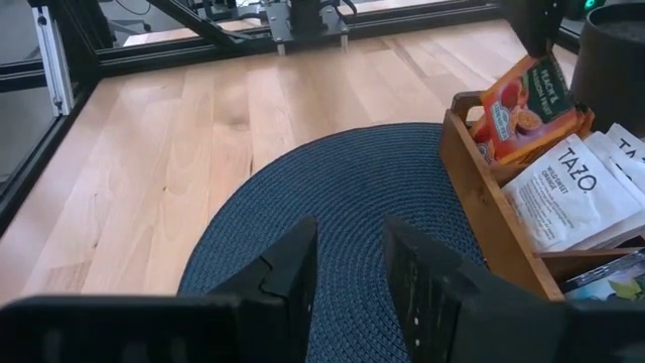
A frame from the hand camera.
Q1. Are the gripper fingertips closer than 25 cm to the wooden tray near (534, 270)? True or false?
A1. true

